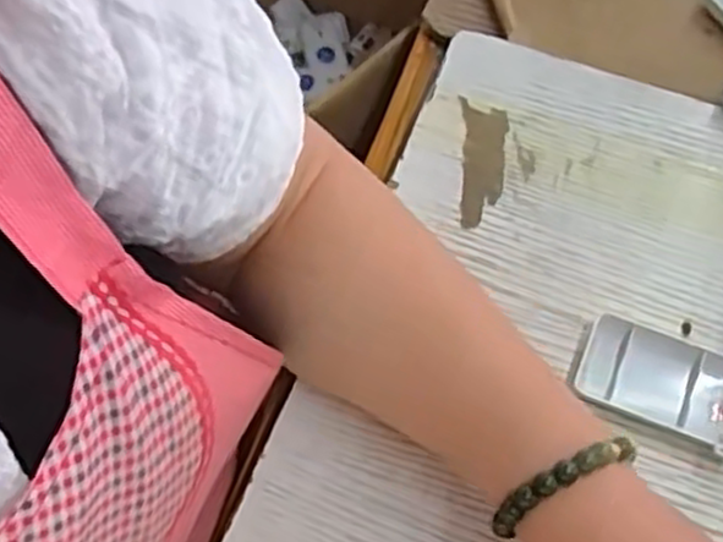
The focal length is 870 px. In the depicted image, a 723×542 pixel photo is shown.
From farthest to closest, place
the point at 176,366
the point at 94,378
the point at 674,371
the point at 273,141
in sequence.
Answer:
the point at 674,371
the point at 273,141
the point at 176,366
the point at 94,378

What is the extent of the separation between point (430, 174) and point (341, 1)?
0.520 metres

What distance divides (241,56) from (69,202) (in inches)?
3.95

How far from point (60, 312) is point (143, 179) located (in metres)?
0.053

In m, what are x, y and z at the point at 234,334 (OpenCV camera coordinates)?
(-0.049, 0.024, 0.333)

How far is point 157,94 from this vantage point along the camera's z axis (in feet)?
0.886

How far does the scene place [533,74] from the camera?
1.620ft

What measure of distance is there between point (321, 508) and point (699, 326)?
205mm

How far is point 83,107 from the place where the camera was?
0.237 meters

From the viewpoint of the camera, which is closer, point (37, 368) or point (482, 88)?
point (37, 368)

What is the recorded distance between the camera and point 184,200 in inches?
12.20

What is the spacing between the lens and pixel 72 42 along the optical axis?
0.735 feet

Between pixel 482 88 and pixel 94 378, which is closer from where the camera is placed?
pixel 94 378

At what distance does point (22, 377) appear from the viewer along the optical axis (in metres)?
0.243

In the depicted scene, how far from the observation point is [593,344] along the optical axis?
0.408m

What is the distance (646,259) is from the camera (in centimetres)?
44.2

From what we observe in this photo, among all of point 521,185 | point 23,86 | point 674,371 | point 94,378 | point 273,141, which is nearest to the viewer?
point 23,86

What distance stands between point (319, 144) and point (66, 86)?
0.181m

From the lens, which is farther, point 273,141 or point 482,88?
point 482,88

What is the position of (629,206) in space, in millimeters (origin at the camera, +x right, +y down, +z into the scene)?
(141, -34, 454)

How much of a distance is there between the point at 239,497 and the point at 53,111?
0.711 ft

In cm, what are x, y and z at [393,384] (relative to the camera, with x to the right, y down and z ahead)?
(1.4, 4.9, 37.5)

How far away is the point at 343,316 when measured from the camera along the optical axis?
381mm
